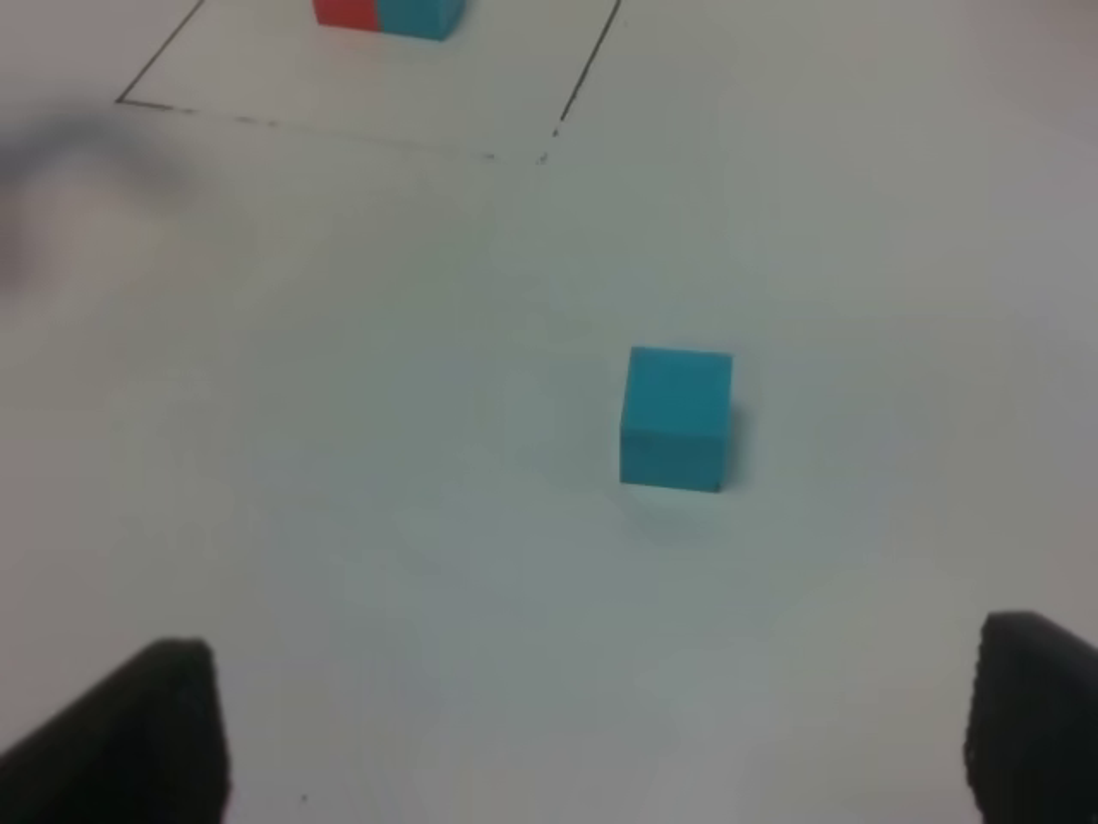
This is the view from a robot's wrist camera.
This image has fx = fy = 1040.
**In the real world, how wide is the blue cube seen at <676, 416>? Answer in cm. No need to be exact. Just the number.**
4

